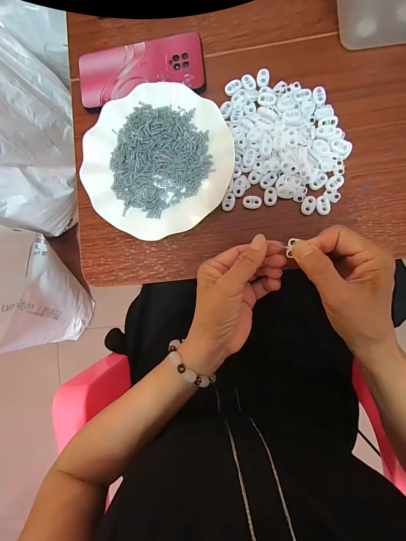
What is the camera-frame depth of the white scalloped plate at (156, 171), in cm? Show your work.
Edge pixels: (154, 82), (154, 241)
Real size across the line of sight: about 20.0 cm
Size in the image = 241 - 82 = 159 px
Focal length: about 270 px
Distance = focal length * real size / size in the image = 270 * 20.0 / 159 = 34.0 cm
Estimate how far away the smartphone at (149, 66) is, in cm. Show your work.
Edge pixels: (80, 82), (204, 60)
Real size across the line of sight: about 16.5 cm
Size in the image = sqrt((204 - 80)^2 + (82 - 60)^2) = 126 px
Distance = focal length * real size / size in the image = 270 * 16.5 / 126 = 35.4 cm
